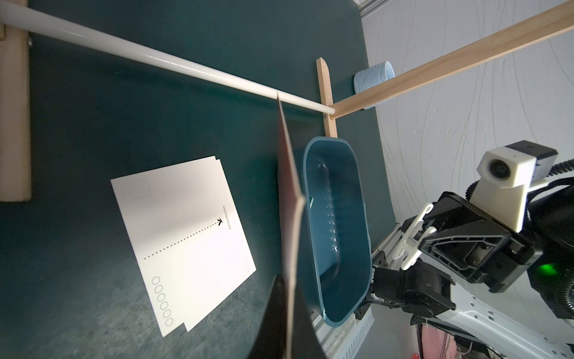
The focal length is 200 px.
Which one's nearer, point 119,287 or point 498,113? Answer: Point 119,287.
Depth estimate for point 117,292, please. Give it in cm. A rough figure will do. Answer: 16 cm.
Distance, point 119,287 to point 491,252 (cm)? A rough figure will do. Answer: 37 cm.
I'm wondering how far point 117,292 is from point 50,334. Give it in cm. A rough figure will do. Answer: 4 cm.
